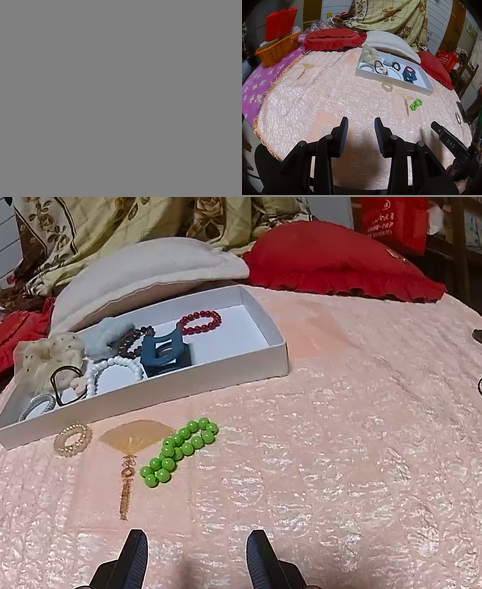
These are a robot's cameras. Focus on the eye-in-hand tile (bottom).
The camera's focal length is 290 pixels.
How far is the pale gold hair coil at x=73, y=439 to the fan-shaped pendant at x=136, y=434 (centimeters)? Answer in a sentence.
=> The segment joining the pale gold hair coil at x=73, y=439 and the fan-shaped pendant at x=136, y=434 has a length of 7 cm.
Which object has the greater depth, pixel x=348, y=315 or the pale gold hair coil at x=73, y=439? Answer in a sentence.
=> Measured from the camera, the farther of pixel x=348, y=315 and the pale gold hair coil at x=73, y=439 is pixel x=348, y=315.
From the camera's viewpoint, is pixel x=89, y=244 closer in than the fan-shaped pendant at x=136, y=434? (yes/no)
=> no
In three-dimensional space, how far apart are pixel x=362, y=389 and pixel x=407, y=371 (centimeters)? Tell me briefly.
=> Pixel x=362, y=389 and pixel x=407, y=371 sit about 7 cm from each other.
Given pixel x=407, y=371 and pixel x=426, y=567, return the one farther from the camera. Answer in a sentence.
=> Looking at pixel x=407, y=371 and pixel x=426, y=567, the one further back is pixel x=407, y=371.
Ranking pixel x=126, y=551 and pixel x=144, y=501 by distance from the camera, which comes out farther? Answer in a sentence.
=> Looking at pixel x=126, y=551 and pixel x=144, y=501, the one further back is pixel x=144, y=501.
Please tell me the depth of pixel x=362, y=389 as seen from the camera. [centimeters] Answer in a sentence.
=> From the viewpoint of this photo, pixel x=362, y=389 is 25 cm away.
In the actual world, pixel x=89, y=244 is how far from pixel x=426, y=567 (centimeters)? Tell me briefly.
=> The distance from pixel x=89, y=244 to pixel x=426, y=567 is 116 cm.
